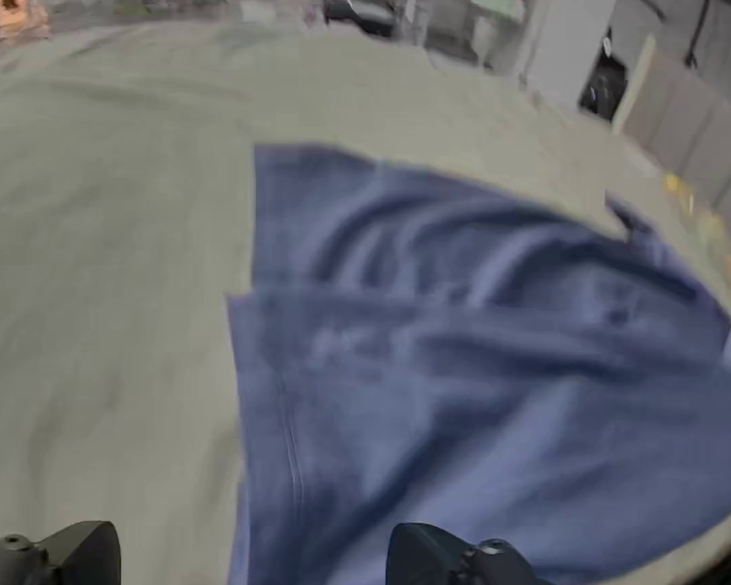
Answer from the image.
Check which of the spot at pixel <75, 121> and the spot at pixel <327, 69> is farther from the camera.
The spot at pixel <327, 69>.
The spot at pixel <17, 151>: more than 10 centimeters from the lens or not? Write 1 for yes and 0 for no.
1
What's the depth to the spot at pixel <462, 529>? A rough figure will do.
15 centimeters.
How far off is the spot at pixel <375, 491> from whoever took this picture? A rough figure will do.
15 centimeters.
Is the camera more than 40 centimeters away from the spot at pixel <188, 242>? Write 1 for yes and 0 for no.
0
How far is the spot at pixel <90, 532> from where the picture was taken? A rough figure will do.
6 centimeters.
What's the straight distance from the spot at pixel <188, 242> over to the spot at pixel <375, 491>? A rough figure will do.
17 centimeters.
